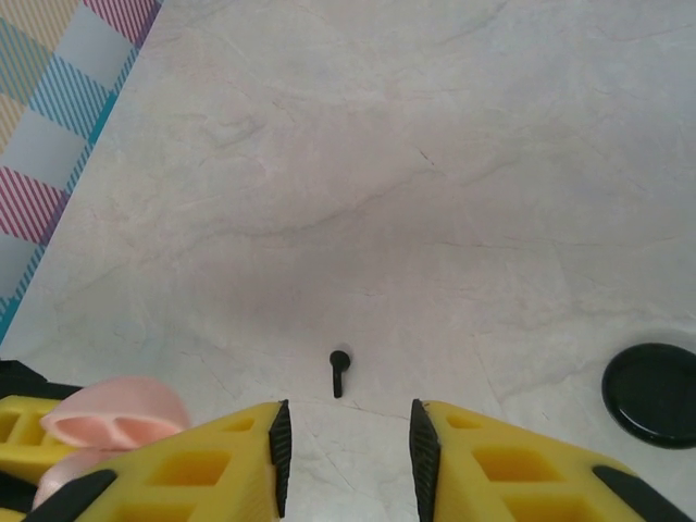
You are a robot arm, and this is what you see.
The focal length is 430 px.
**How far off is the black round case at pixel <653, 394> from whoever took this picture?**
8.0 inches

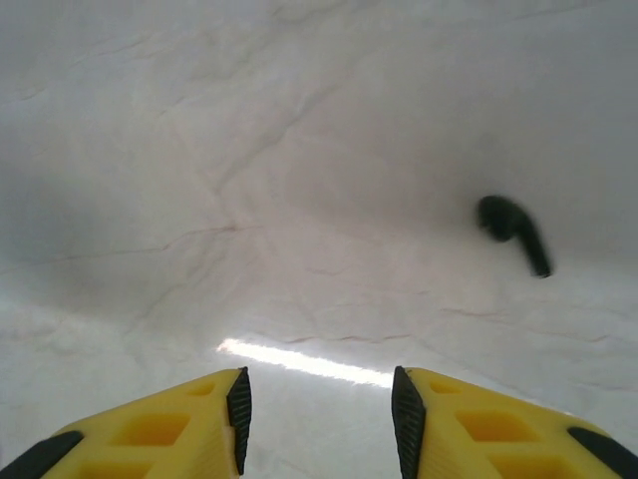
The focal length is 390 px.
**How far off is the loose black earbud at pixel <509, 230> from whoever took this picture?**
5.1 inches

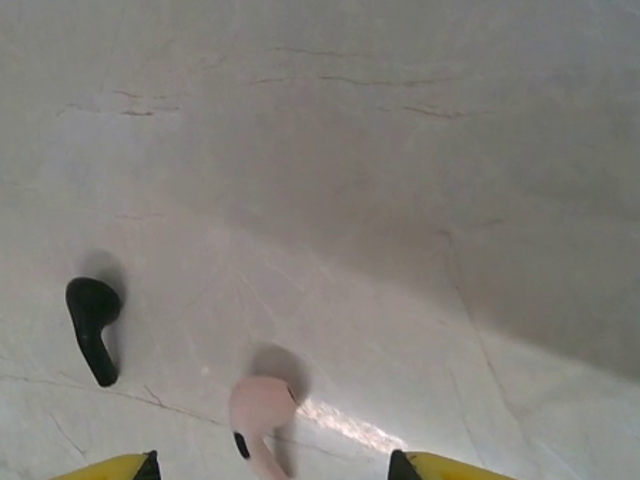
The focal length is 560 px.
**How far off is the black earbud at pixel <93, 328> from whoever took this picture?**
5.7 inches

